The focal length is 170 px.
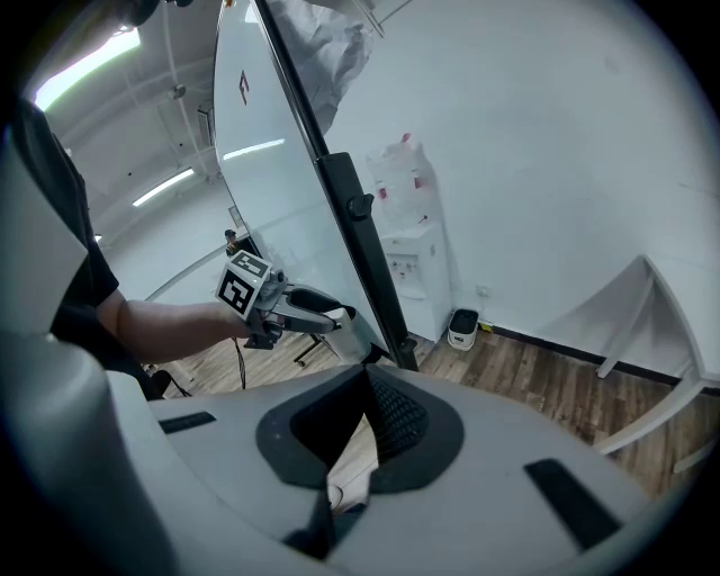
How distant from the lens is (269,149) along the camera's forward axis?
0.715 feet

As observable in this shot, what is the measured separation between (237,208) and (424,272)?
1248 millimetres

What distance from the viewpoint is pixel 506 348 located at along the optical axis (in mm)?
912

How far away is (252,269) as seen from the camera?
0.231 m

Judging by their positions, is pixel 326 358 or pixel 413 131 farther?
pixel 326 358

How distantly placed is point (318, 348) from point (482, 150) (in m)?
1.944

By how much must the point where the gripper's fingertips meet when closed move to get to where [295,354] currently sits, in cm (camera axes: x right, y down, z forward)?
(-70.7, 70.3, 155.8)

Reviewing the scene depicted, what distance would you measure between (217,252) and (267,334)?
4791 millimetres

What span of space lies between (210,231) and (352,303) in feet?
16.200

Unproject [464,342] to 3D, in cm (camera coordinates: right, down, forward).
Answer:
(68.7, 39.5, 101.2)

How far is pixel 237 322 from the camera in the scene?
0.786 feet

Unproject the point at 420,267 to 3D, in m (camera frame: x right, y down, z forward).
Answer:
(0.338, -0.099, 0.958)

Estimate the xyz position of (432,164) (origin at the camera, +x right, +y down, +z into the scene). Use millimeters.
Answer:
(388, -660, 785)

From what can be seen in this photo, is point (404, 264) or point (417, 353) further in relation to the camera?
point (417, 353)

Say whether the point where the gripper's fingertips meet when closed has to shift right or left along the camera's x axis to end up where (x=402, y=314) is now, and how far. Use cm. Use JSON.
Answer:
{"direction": "right", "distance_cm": 6.4}

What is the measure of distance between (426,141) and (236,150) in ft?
2.915

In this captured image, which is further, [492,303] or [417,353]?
[417,353]

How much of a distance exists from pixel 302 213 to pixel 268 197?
170mm

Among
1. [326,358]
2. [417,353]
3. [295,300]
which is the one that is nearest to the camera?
[295,300]

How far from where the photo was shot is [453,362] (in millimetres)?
1011

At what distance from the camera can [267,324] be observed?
0.826ft

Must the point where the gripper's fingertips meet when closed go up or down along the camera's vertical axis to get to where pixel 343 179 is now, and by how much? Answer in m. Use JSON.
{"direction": "up", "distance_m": 0.154}

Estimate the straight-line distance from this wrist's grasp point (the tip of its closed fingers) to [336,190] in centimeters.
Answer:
15.0

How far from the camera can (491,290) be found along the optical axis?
936 millimetres

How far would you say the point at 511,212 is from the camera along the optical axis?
0.637 metres

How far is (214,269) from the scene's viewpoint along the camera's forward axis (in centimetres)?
345.5

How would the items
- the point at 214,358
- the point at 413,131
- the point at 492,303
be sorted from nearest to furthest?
1. the point at 413,131
2. the point at 492,303
3. the point at 214,358
